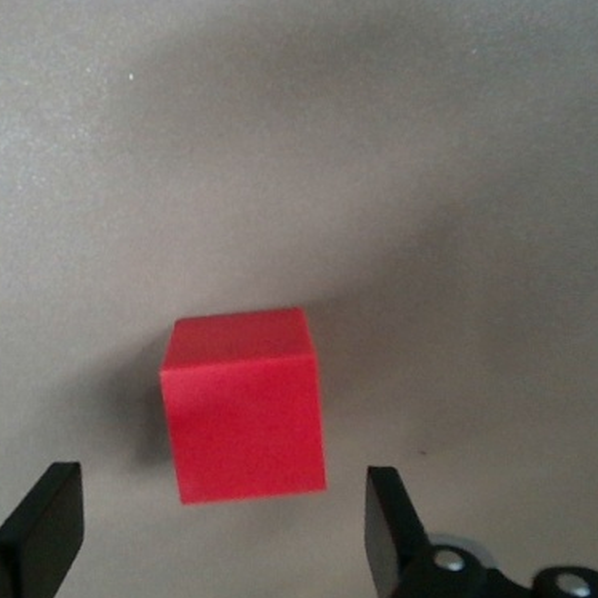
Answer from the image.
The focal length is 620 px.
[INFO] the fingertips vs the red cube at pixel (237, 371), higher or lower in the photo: lower
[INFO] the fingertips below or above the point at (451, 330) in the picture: below
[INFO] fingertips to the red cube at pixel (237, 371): 1.9 inches
